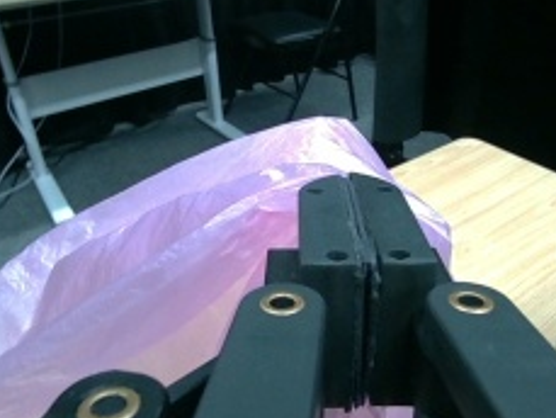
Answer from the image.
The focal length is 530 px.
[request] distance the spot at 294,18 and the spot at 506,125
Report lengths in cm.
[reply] 108.7 cm
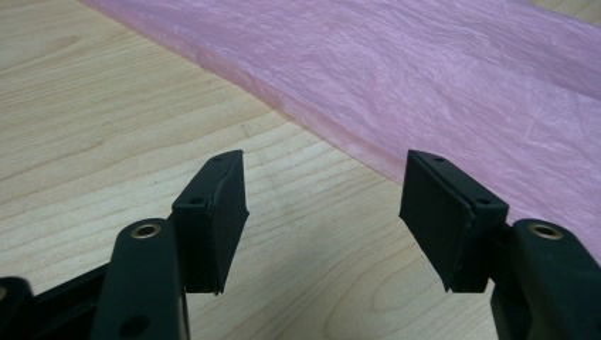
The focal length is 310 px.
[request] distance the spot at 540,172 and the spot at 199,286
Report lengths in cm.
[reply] 18.0 cm
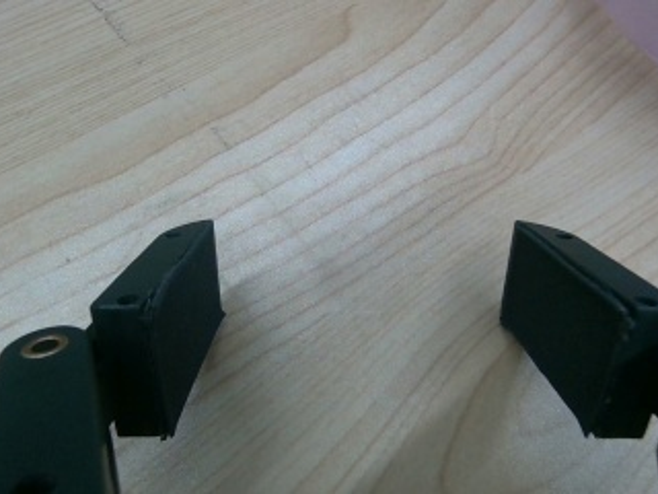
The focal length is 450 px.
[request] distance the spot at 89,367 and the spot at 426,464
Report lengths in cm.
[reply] 6.7 cm
